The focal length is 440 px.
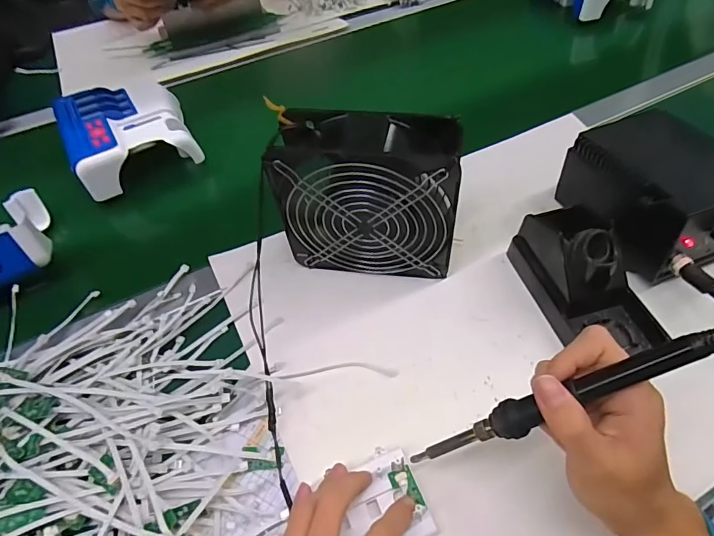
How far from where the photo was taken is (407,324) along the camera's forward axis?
1.334ft

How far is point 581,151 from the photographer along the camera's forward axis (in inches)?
16.72

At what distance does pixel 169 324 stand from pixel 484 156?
406 mm

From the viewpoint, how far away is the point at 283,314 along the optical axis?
422 mm

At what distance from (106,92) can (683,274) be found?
67.0 centimetres

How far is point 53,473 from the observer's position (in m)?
0.32

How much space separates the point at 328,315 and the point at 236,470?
0.506 feet

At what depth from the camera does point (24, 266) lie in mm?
428

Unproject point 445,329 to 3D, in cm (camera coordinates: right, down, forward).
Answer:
(8.0, 5.5, 39.5)

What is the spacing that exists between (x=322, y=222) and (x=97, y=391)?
22.1 cm

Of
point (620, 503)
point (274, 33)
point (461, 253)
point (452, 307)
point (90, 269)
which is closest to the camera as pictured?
point (620, 503)

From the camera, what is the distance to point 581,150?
42.5cm

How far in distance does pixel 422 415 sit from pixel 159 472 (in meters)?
0.20

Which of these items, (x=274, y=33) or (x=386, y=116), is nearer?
(x=386, y=116)

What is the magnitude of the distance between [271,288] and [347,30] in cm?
55.3

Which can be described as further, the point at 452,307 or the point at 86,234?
the point at 86,234

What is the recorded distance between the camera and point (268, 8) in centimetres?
83.4

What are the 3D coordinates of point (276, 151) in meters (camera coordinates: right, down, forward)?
(-0.060, -0.088, 0.341)

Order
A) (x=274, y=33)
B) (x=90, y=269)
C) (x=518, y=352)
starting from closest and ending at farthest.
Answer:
(x=518, y=352), (x=90, y=269), (x=274, y=33)

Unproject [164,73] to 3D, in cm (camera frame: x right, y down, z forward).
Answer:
(-27.8, -28.3, 65.9)

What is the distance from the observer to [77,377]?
1.231ft

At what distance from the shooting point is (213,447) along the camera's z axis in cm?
34.0

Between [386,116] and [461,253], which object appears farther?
[461,253]
